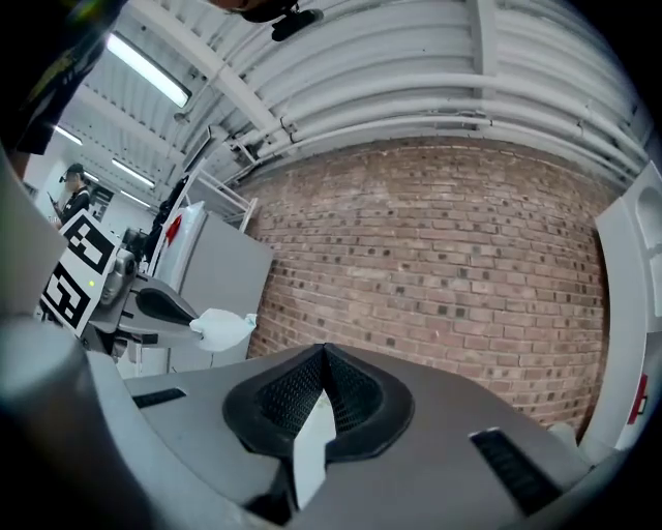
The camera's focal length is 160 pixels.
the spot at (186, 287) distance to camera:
53.6 centimeters
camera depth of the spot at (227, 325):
16.4 centimeters
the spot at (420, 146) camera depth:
86.2 centimeters
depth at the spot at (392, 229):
78.5 centimeters
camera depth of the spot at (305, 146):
126.9 centimeters
